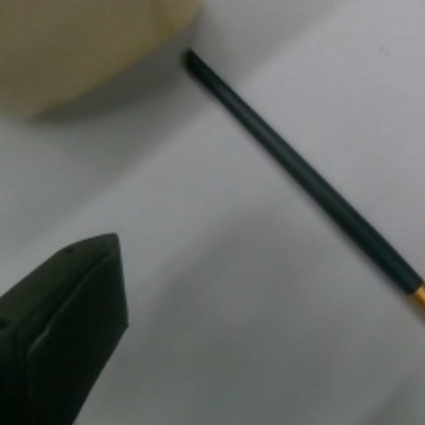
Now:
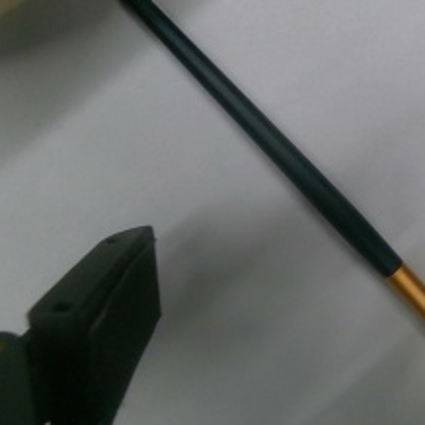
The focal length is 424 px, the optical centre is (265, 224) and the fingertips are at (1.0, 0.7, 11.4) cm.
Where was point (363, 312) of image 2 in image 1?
[382, 331]
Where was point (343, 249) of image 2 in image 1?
[366, 267]
